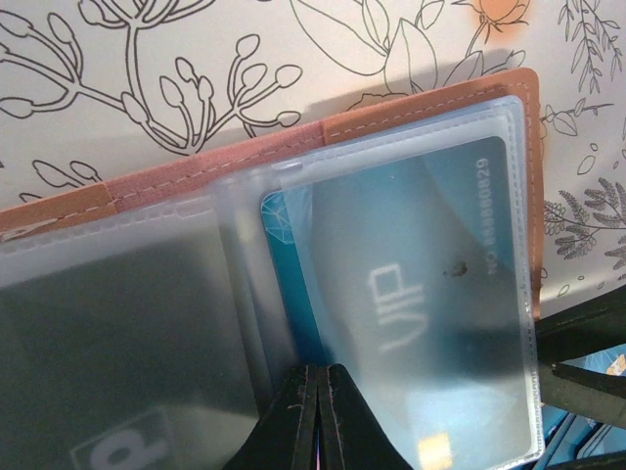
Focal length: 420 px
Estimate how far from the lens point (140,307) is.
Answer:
0.075m
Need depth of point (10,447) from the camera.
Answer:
0.069m
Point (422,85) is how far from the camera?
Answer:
0.100m
